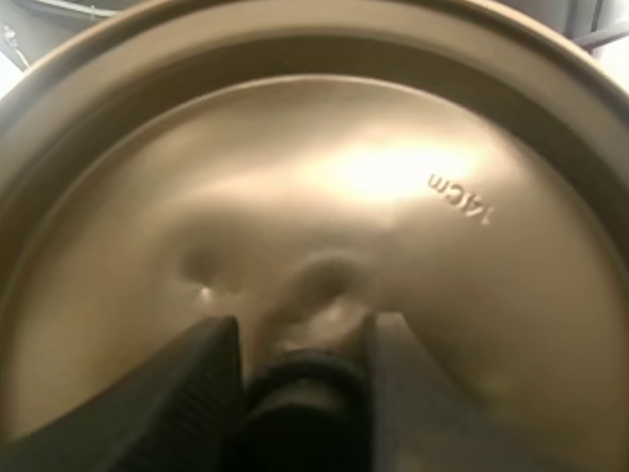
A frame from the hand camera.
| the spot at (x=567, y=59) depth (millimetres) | 126 |
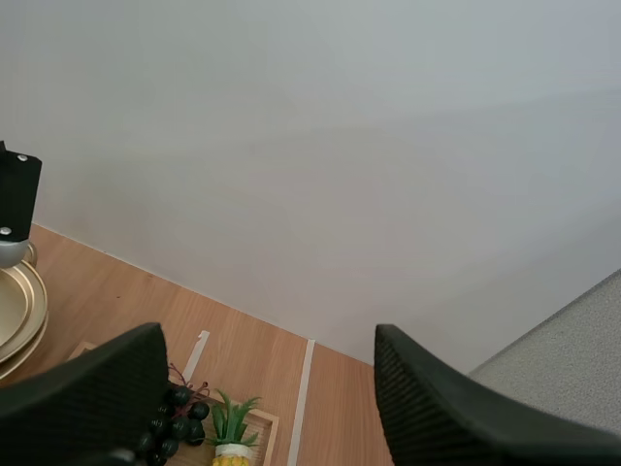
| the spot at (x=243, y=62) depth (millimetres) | 364 |
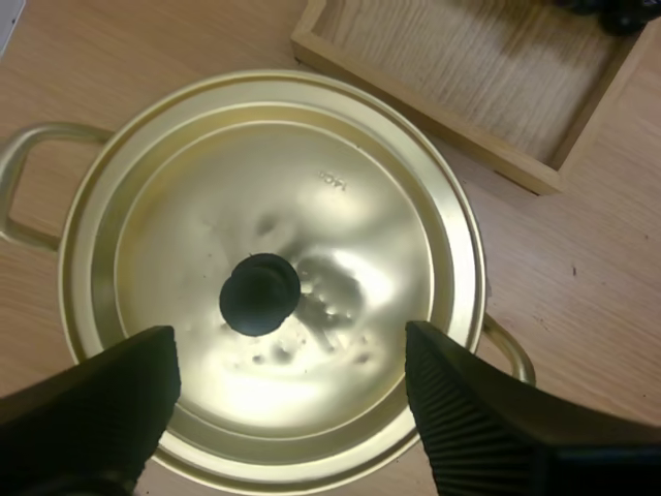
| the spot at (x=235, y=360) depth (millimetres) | 168 |
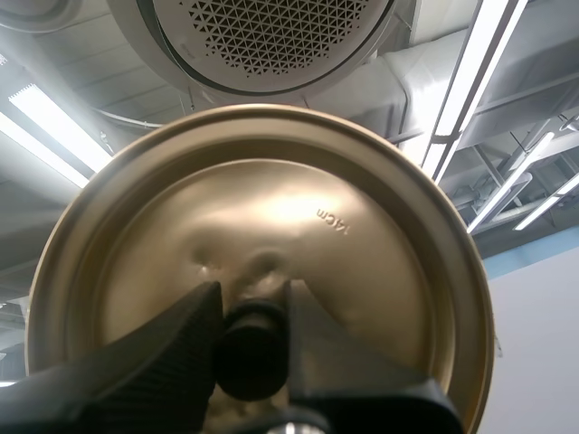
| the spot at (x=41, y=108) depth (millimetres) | 1503 |
